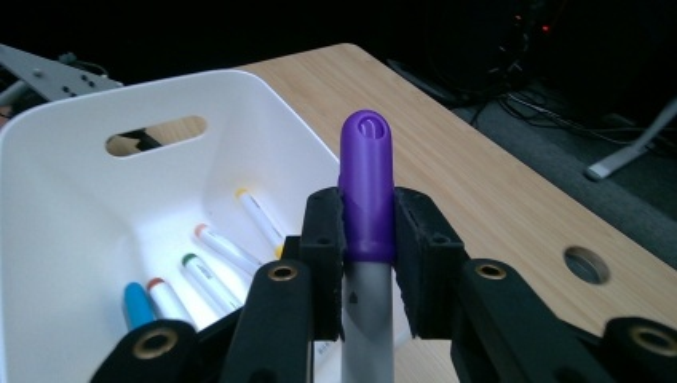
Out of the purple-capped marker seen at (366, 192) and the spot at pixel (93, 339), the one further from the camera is the spot at pixel (93, 339).
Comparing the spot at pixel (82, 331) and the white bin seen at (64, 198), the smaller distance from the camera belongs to the spot at pixel (82, 331).
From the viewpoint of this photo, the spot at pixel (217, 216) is 14.3 inches away.
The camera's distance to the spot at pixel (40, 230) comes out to 8.6 inches.
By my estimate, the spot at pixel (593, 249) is 15.5 inches from the camera.
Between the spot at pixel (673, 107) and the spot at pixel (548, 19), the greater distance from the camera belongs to the spot at pixel (548, 19).
